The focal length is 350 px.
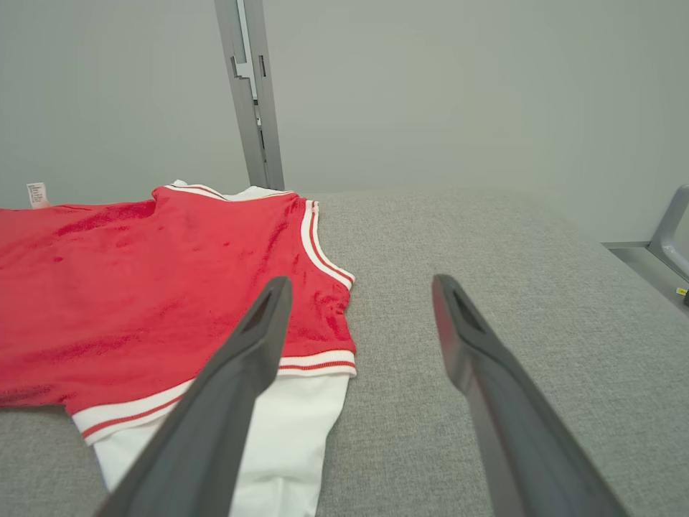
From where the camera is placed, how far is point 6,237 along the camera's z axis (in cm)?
34.7

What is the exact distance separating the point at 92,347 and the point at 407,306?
0.212 m

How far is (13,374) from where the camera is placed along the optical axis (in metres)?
0.209

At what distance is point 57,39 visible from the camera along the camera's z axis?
1.868ft

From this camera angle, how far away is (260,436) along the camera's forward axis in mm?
181

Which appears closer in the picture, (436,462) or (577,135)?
(436,462)

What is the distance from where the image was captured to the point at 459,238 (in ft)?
1.140

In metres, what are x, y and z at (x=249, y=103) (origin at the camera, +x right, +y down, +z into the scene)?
(-0.176, -0.287, 0.655)

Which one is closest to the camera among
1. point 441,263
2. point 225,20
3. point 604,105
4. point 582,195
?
point 441,263

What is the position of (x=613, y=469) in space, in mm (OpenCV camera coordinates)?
(135, 106, 171)

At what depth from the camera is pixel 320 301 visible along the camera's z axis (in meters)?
0.252

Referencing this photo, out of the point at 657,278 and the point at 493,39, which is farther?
the point at 657,278

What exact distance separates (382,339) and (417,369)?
0.030 meters

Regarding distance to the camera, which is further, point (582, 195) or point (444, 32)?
point (582, 195)

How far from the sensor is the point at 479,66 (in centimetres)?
64.2

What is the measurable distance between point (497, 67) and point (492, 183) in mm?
232

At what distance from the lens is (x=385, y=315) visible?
0.256m

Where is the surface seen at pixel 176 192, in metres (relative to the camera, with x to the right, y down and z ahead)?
(-0.182, -0.072, 0.386)

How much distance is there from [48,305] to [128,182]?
542 mm

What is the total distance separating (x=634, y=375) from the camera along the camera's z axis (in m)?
0.216

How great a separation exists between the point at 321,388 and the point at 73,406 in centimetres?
12.9

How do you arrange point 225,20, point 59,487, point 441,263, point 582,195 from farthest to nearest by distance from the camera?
1. point 582,195
2. point 225,20
3. point 441,263
4. point 59,487

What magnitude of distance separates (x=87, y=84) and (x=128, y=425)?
677mm
